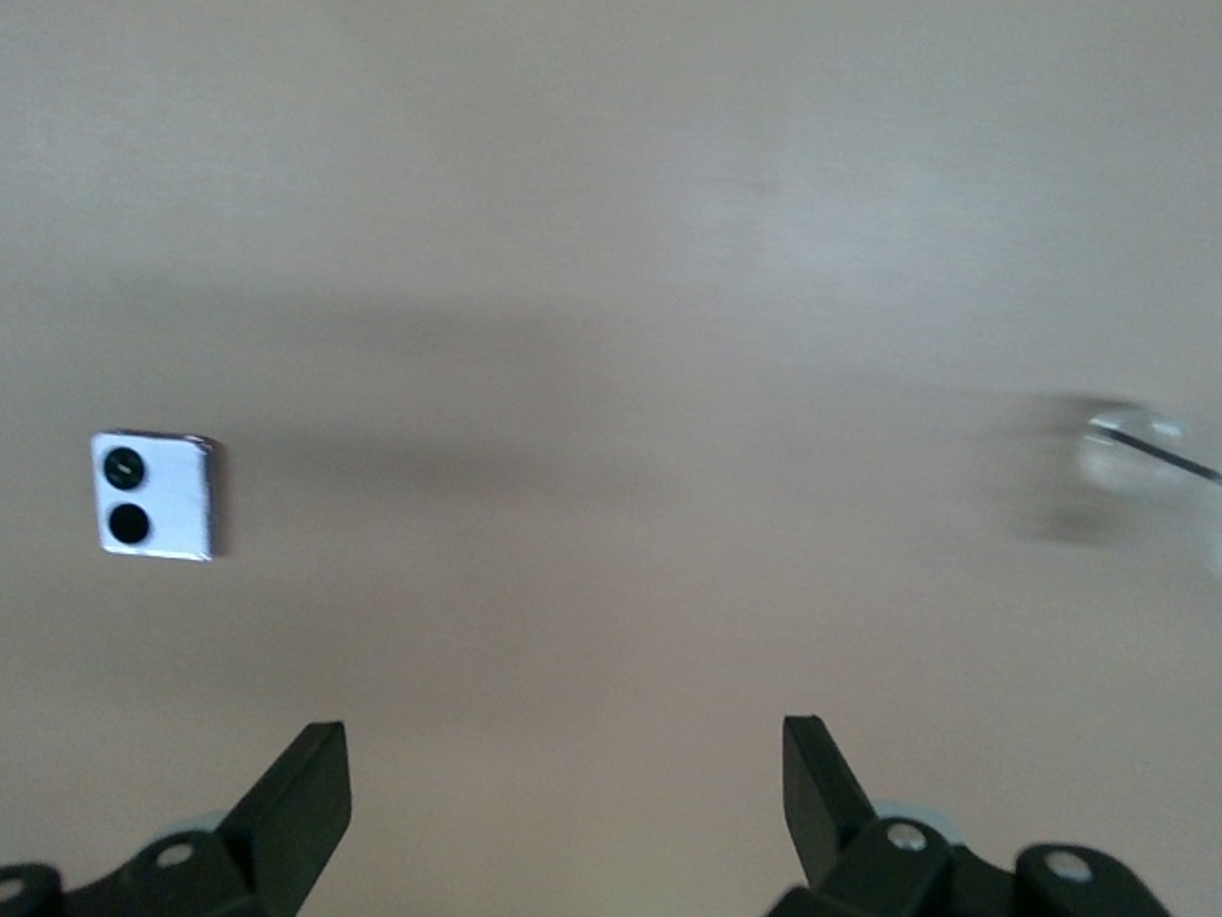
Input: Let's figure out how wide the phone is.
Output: Approximately 8.0 cm.
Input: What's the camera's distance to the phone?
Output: Approximately 49.8 cm.
